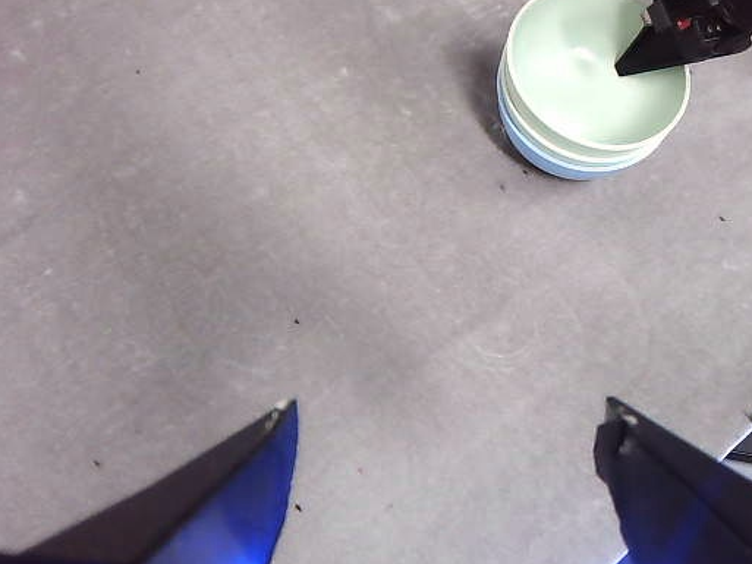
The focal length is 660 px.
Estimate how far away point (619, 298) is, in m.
0.506
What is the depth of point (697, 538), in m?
0.087
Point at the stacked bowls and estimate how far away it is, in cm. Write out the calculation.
Position in the image: (591, 84)
Endpoints: (525, 3), (640, 162)
Apparent span = sqrt((640 - 525)^2 + (162 - 3)^2) = 196 px
Real span: about 14.6 cm
Depth = focal length * real span / apparent span = 660 * 14.6 / 196 = 49.2 cm
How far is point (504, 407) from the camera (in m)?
0.459
